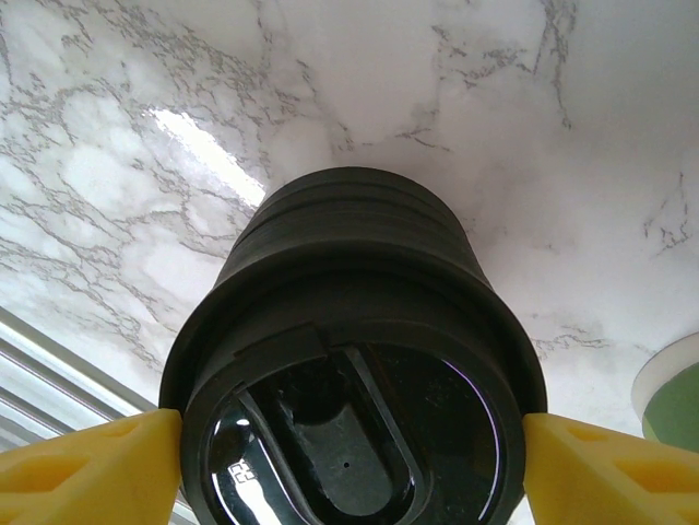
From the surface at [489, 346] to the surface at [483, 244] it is 3 in.
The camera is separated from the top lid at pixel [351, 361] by 3 in.
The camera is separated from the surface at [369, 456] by 3 in.
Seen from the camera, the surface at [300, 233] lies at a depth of 4 in.
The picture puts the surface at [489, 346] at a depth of 3 in.
